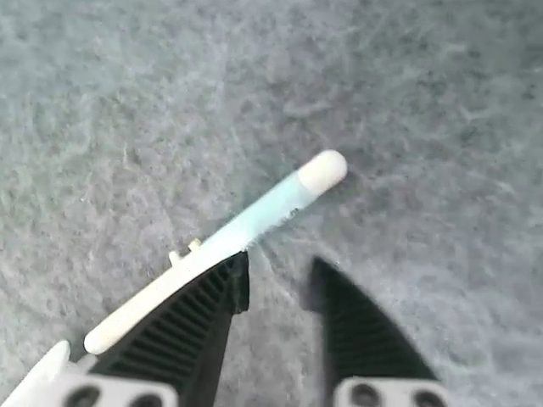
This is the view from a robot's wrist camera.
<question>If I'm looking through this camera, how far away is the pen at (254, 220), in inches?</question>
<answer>Around 5.6 inches.</answer>
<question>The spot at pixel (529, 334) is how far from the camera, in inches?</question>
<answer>Looks like 4.9 inches.</answer>
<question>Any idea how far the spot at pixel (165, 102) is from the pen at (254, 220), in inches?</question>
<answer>It's about 2.3 inches.</answer>
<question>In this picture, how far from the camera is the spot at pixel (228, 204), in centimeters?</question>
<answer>The depth is 14.8 centimeters.</answer>
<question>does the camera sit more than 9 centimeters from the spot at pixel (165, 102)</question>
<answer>Yes.</answer>
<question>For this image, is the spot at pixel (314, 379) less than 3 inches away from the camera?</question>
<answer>No.</answer>
